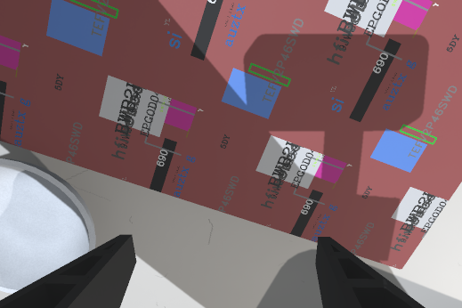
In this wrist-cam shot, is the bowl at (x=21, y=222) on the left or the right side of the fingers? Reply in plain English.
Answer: That's left.
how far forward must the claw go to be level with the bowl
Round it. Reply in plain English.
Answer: 6 centimetres forward.
